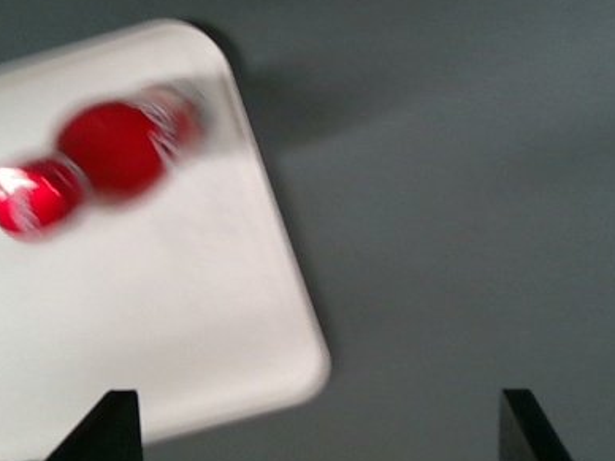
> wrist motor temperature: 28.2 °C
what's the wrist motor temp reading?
28.2 °C
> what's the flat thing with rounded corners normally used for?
holding or carrying items
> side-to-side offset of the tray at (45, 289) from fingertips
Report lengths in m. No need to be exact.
Left: 0.19 meters
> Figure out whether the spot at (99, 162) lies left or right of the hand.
Left
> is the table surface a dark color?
yes, dark grey
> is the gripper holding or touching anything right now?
No, there's nothing between the fingers and they don't appear to be touching anything.
